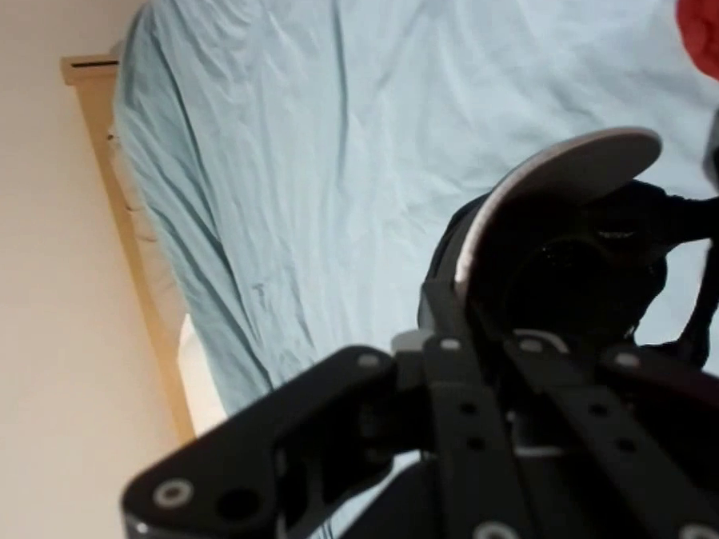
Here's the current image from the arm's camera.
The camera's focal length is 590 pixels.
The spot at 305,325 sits 1.12 m from the camera.
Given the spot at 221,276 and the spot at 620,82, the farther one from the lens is the spot at 221,276.
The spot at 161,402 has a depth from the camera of 1.64 m.
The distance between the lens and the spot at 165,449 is 1.62 m.
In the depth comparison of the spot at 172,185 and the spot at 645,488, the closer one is the spot at 645,488.
